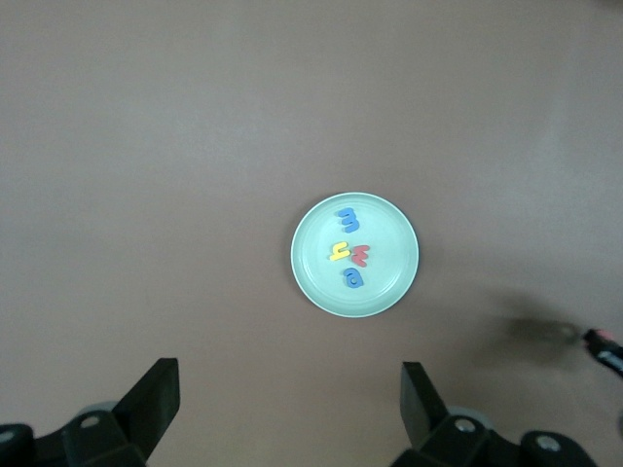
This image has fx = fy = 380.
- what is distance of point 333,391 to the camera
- About 0.646 metres from the camera.
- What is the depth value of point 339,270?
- I'd say 0.619 metres.
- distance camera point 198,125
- Close to 0.608 metres.
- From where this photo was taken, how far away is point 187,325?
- Looks like 0.648 metres.
